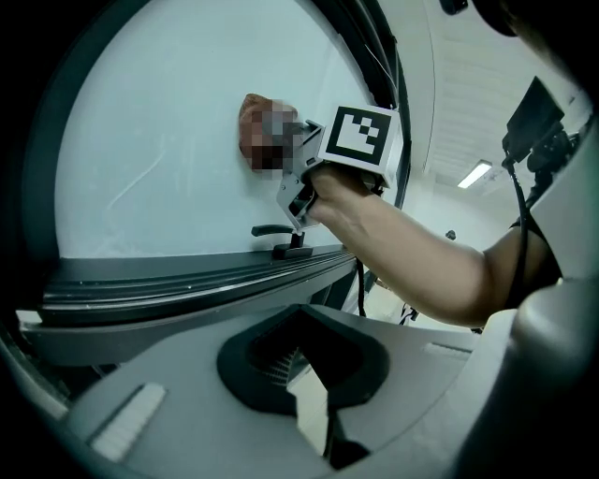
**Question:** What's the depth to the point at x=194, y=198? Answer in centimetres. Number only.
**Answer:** 17

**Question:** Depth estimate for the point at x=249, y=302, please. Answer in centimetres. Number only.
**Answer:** 21

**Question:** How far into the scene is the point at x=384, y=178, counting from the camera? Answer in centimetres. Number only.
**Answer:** 12

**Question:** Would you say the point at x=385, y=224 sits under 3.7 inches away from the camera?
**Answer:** nope

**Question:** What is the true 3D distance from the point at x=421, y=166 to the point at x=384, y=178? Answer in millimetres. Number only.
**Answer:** 3735

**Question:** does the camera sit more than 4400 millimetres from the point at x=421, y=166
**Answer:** nope

